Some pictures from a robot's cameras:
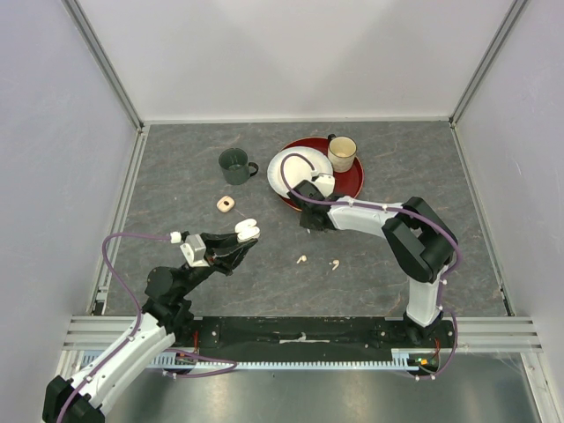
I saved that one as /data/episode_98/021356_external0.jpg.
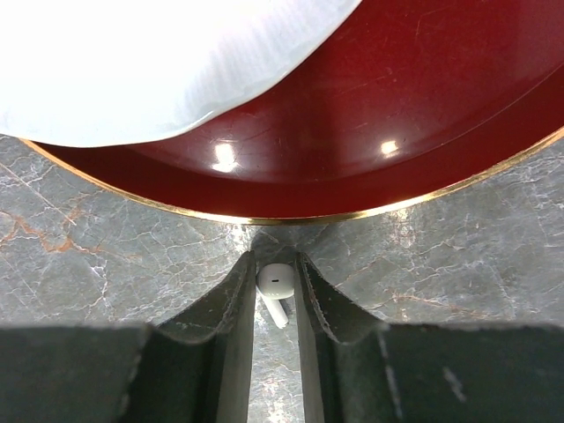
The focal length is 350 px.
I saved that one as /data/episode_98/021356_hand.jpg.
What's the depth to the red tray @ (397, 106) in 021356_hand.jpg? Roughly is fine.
13 cm.
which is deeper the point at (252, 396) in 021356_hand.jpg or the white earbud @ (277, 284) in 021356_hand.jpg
The point at (252, 396) in 021356_hand.jpg.
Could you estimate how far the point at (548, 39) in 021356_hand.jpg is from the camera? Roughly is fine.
12 cm.
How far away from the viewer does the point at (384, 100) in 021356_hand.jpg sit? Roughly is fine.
13 cm.
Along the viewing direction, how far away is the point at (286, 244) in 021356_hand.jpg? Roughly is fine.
15 cm.
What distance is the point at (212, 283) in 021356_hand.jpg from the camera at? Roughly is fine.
16 cm.
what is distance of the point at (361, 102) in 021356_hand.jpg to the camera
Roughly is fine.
13 cm.
